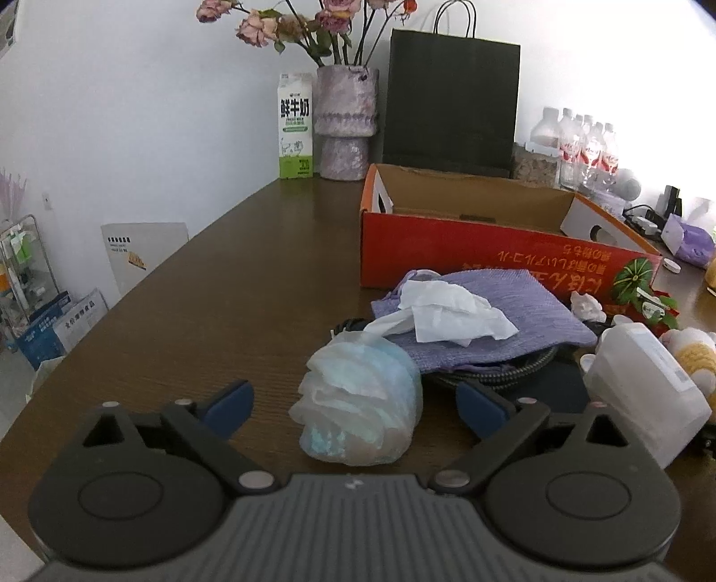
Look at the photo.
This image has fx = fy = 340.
### In the real world, how wide is the bag at [358, 402] (cm)?
5.7

### For this image, determine the depth of the counter at [224, 304]. In cm, please.
27.9

### Estimate the distance that separates the bag at [358, 402] and the counter at [224, 304]. In cm, please.
19.2

### What depth does the camera see the bag at [358, 402] at (cm)?
13.1

